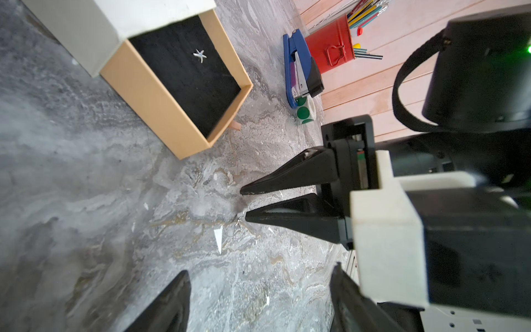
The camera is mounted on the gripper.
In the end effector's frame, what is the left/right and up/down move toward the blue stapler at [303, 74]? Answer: right by 7.8 centimetres; up by 8.0 centimetres
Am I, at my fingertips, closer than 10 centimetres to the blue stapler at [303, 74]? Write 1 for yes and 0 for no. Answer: 0
